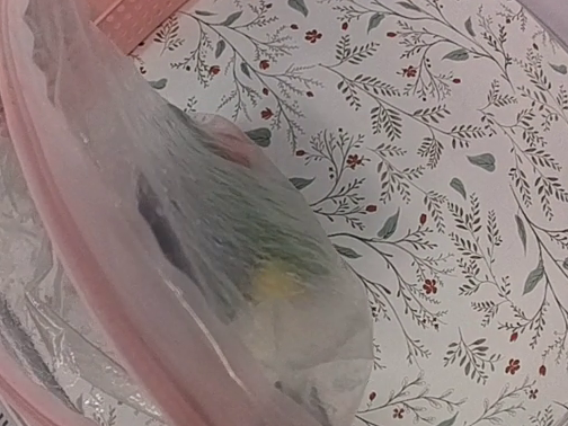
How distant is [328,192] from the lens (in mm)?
354

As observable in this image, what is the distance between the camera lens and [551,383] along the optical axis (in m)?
0.31

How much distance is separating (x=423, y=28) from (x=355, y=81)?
0.10 metres

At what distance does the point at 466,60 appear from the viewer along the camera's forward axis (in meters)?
0.35

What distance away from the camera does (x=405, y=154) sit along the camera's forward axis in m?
0.35

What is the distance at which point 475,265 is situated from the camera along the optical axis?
333 millimetres

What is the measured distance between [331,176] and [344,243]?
6.4 cm

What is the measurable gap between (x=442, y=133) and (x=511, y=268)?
15.0 cm

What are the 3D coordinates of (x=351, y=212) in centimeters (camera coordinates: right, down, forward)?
(6.2, 0.0, 35.0)

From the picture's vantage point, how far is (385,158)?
352 millimetres

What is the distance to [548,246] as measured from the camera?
0.33 metres

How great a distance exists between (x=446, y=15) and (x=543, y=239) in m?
0.26

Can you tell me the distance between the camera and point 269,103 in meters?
0.37

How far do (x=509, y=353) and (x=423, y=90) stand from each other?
0.28 m

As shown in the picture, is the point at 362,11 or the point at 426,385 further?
the point at 362,11

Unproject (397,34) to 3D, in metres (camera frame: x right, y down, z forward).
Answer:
(0.120, -0.189, 0.365)

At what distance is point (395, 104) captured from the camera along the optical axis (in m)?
0.36

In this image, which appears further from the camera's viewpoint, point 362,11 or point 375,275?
point 362,11

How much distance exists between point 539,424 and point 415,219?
10.63 inches

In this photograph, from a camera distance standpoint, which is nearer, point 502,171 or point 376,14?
point 502,171

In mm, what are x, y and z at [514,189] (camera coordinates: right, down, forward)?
(230, -21, 336)
